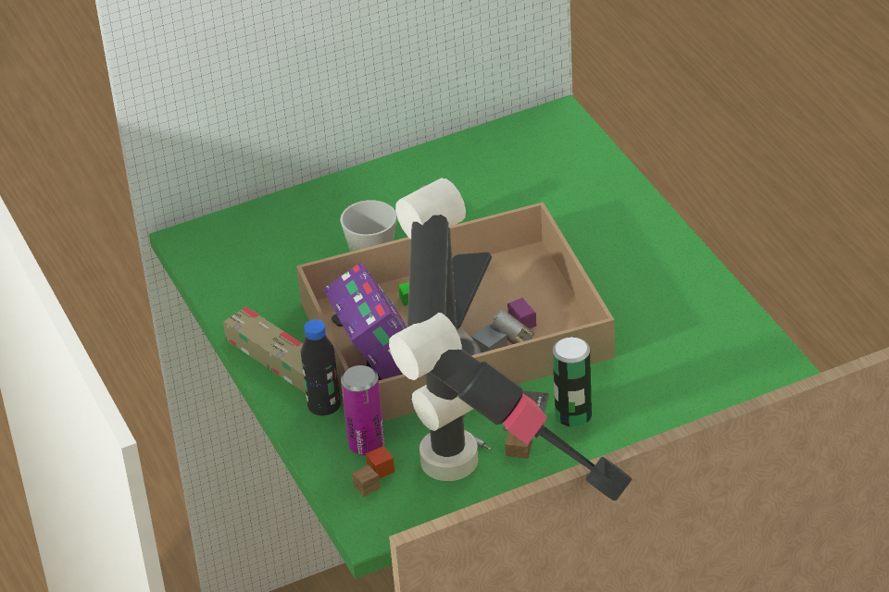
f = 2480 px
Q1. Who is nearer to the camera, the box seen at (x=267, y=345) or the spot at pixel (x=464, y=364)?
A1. The spot at pixel (x=464, y=364) is closer.

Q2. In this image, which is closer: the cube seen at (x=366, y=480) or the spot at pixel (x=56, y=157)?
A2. The cube seen at (x=366, y=480), by the look of it.

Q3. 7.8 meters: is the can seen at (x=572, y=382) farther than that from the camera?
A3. Nope.

